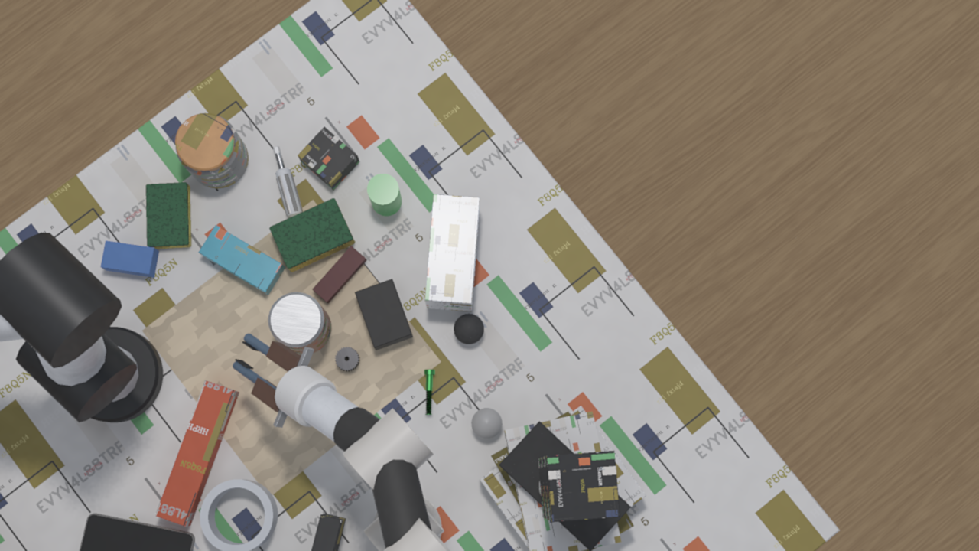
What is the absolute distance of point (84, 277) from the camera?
147.7cm

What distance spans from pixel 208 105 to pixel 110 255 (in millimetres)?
258

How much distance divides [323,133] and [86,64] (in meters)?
1.20

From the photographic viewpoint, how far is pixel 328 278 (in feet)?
6.38

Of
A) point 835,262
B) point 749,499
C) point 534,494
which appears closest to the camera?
point 534,494

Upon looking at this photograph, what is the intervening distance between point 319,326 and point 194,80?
49.77 inches

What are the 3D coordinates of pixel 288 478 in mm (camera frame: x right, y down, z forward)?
(-277, 280, 1922)

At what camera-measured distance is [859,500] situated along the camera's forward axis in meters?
2.83

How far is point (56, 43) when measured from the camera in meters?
2.95

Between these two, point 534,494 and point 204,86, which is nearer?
point 534,494

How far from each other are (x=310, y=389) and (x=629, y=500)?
0.48 m

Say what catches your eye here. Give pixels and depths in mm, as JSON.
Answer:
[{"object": "ball", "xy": [469, 328], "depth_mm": 1913}, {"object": "box", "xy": [242, 259], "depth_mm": 1933}]

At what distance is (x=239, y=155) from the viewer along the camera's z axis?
191.1cm

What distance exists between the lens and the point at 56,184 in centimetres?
290.8

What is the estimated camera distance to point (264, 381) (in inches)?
69.08

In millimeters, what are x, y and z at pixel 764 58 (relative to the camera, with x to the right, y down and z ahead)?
(585, -461, 2965)

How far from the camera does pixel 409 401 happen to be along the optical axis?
1940 mm

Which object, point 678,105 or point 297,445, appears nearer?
point 297,445
